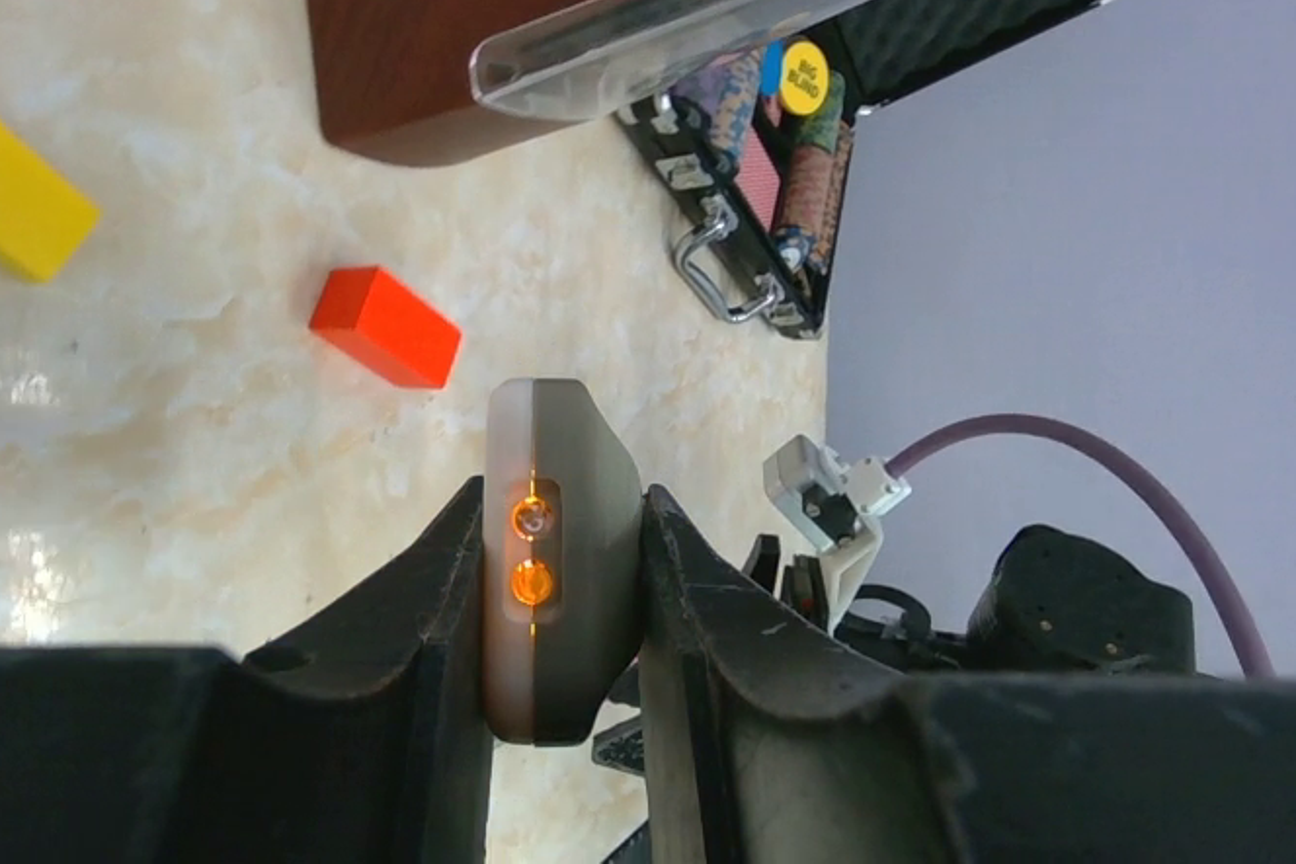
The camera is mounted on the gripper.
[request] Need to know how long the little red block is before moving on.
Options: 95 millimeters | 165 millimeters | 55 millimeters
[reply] 55 millimeters
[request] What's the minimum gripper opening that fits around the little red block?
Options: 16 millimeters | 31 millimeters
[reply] 31 millimeters
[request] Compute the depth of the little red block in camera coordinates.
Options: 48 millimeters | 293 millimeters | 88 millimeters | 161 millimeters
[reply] 293 millimeters
